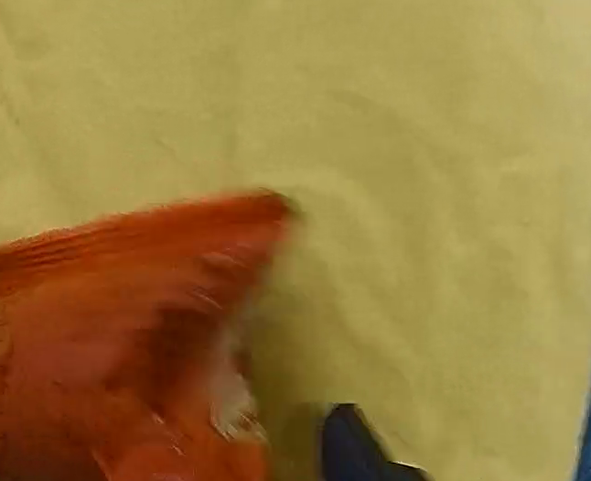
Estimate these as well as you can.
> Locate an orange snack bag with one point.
(122,363)
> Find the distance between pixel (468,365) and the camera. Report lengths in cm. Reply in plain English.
That's 14.2 cm.
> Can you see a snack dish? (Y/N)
N.
